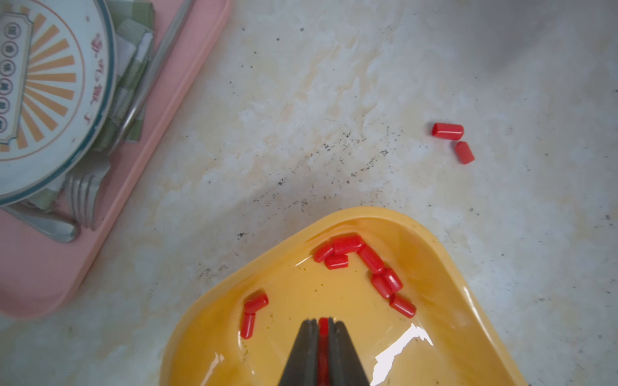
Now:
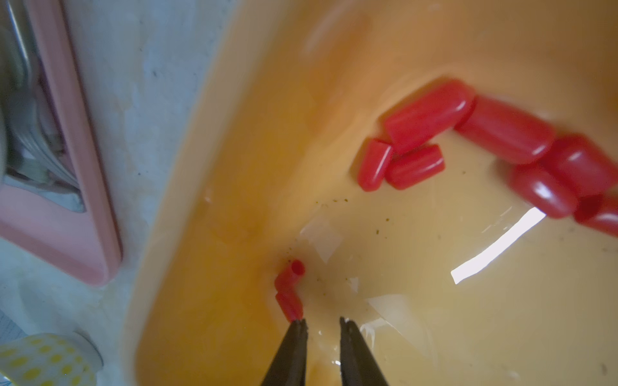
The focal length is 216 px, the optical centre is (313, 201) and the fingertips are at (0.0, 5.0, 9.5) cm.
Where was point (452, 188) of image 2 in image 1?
[350, 276]
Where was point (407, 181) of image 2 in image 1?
[333, 266]
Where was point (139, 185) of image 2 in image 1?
[148, 236]
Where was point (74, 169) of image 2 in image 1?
[102, 204]
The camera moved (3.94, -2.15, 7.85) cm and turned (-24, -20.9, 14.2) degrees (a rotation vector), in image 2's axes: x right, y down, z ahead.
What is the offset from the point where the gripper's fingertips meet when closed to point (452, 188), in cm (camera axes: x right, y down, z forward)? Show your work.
Match in image 1: (350, 276)
Lens distortion: small, but non-square pixels can throw off triangulation
Estimated depth ≈ 7.6 cm
Right of the camera = (x - centre x) · depth / focal length = (452 - 313) · 7.6 / 216 = 4.9 cm
Down from the camera = (y - centre y) · depth / focal length = (188 - 201) · 7.6 / 216 = -0.5 cm
From the fingertips = (right, down, depth) - fingertips = (4.9, -0.5, 7.6) - (0.0, 5.0, 9.5) = (4.9, -5.5, -1.9) cm
Between the fingers? no
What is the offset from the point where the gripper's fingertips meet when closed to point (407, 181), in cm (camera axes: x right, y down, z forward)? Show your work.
Match in image 1: (333, 266)
Lens distortion: small, but non-square pixels can throw off triangulation
Estimated depth ≈ 7.6 cm
Right of the camera = (x - centre x) · depth / focal length = (407 - 313) · 7.6 / 216 = 3.3 cm
Down from the camera = (y - centre y) · depth / focal length = (181 - 201) · 7.6 / 216 = -0.7 cm
From the fingertips = (right, down, depth) - fingertips = (3.3, -0.7, 7.6) - (0.0, 5.0, 9.5) = (3.3, -5.7, -1.9) cm
Between the fingers? no
